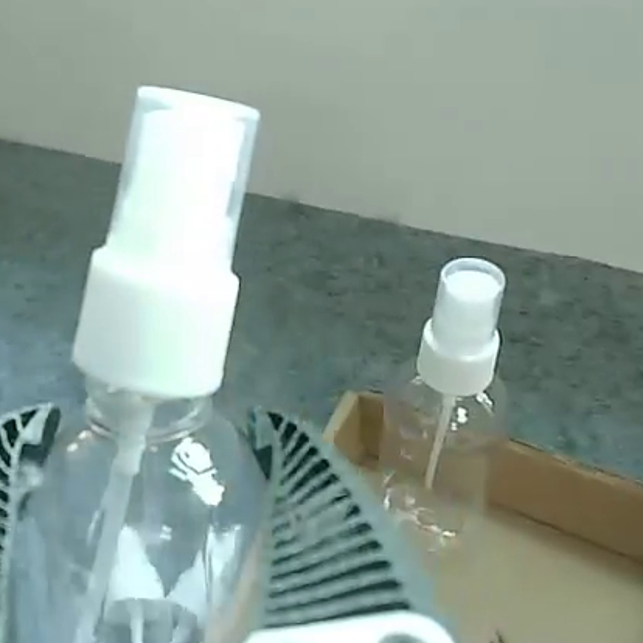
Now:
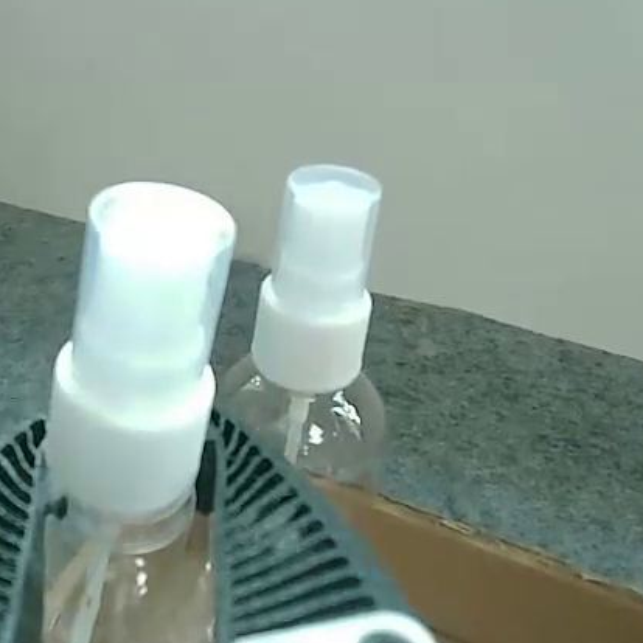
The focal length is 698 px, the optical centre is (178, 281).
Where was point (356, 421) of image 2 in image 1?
[490, 405]
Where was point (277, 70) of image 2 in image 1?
[409, 68]
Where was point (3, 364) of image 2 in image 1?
hidden
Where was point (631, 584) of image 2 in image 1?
out of view
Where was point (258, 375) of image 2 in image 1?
[419, 376]
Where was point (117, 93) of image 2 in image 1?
[265, 89]
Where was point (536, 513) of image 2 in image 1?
[634, 437]
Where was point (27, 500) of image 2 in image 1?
on the gripper
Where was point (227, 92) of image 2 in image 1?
[364, 86]
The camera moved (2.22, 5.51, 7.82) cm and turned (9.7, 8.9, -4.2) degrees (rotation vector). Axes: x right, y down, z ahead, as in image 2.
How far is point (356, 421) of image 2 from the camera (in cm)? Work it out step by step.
In image 1: (490, 405)
Lens distortion: small
Corrected for the turn = (490, 405) rotated by (-9.7, -8.9, 4.2) degrees = (365, 540)
Parallax in y = 540 - 421 = 119 px
Pixels from centre = 540 - 281 = 259 px
Depth = (focal length · move down - pixels from centre · move ahead) / parallax = (698 · 5.51 - 259 · 7.82) / 119 = (3845.98 - 2025.38) / 119 = 1820.6 / 119 = 15.3 cm
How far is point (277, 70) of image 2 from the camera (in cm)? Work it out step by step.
In image 1: (409, 68)
Lens distortion: small
Corrected for the turn = (409, 68) rotated by (-9.7, -8.9, 4.2) degrees = (298, 210)
Parallax in y = 210 - 70 = 140 px
Pixels from centre = 210 - 281 = -71 px
Depth = (focal length · move down - pixels from centre · move ahead) / parallax = (698 · 5.51 - (-71) · 7.82) / 140 = (3845.98 - (-555.22)) / 140 = 4401.2 / 140 = 31.4 cm
